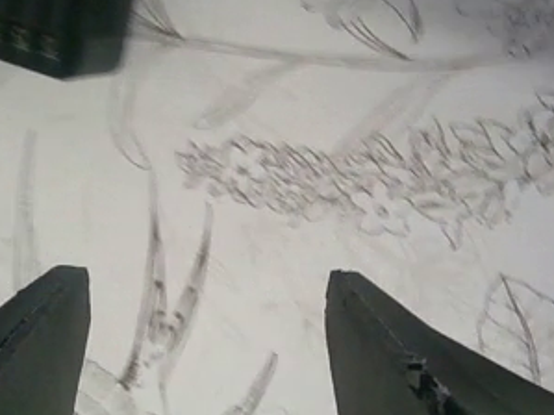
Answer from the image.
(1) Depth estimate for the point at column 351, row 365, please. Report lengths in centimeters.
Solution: roughly 12.5 centimeters
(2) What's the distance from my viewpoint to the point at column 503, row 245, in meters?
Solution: roughly 0.253 meters
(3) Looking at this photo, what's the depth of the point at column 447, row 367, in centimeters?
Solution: roughly 9.5 centimeters
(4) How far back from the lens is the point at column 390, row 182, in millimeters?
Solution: roughly 257 millimeters
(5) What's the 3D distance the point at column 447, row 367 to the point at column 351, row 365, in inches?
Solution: roughly 1.3 inches
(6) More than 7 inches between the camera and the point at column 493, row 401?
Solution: no
